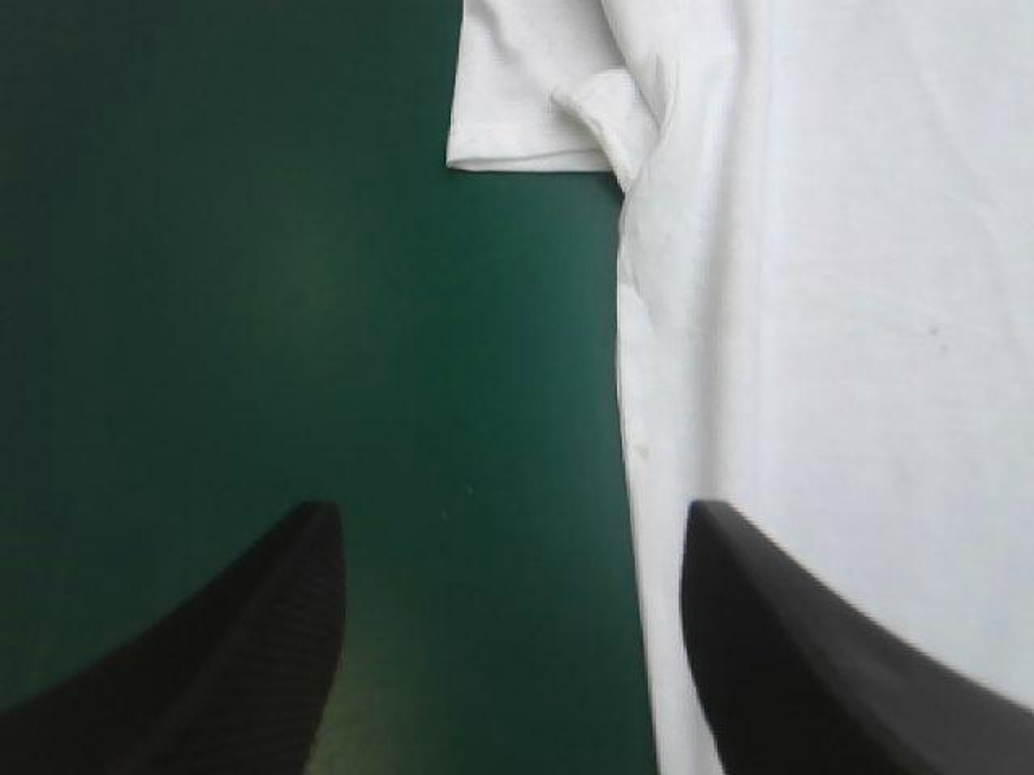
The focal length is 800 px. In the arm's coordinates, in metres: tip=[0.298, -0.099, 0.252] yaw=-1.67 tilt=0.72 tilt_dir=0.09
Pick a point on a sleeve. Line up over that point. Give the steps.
Sleeve: at (533, 97)
Going straight down, the gripper lands at: (600, 596)
Error right in the picture ≈ -0.016 m
Error up in the picture ≈ 0.209 m
Picture right, in the arm's axes = (cos(yaw), sin(yaw)) = (cos(-1.67), sin(-1.67)) = (-0.099, -0.995)
Picture up, in the arm's axes = (-sin(yaw), cos(yaw)) = (0.995, -0.099)
Move = error right × picture right + error up × picture up = -0.016 × (-0.099, -0.995) + 0.209 × (0.995, -0.099) = (0.210, -0.005) m
New position = tip + move = (0.298, -0.099) + (0.210, -0.005) = (0.508, -0.104) m
Length of the move = √(0.210² + (-0.005)²) = 0.210 m
Lined up already (within 0.02 m)? 0.210 ≥ 0.02, so no
